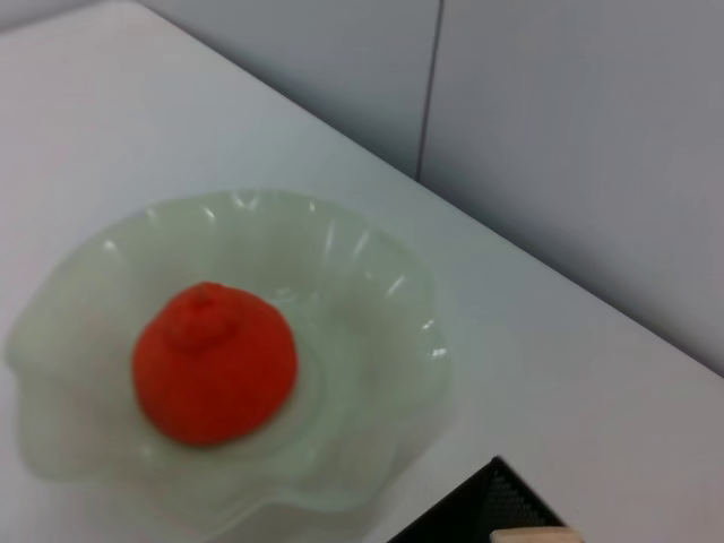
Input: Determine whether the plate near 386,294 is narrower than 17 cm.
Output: no
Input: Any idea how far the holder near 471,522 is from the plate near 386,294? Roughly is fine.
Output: 19 cm
